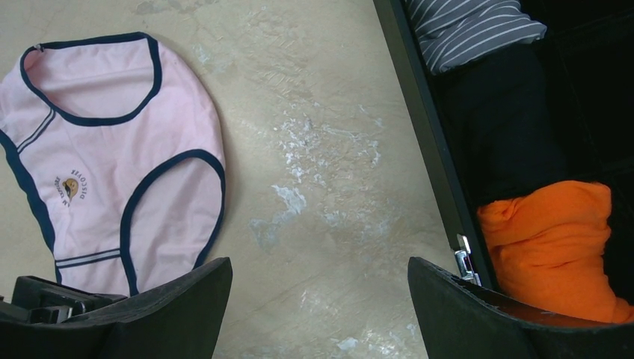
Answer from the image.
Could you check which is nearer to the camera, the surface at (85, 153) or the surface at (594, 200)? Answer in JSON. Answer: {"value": "surface at (594, 200)"}
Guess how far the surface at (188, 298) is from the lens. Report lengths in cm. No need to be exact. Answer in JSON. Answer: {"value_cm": 10}
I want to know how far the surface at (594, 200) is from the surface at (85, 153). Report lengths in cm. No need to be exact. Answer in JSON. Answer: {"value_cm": 41}
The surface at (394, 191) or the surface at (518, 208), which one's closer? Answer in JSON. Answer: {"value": "surface at (518, 208)"}
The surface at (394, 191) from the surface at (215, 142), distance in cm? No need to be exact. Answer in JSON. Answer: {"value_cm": 16}
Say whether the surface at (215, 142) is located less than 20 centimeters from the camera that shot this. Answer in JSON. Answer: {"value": false}
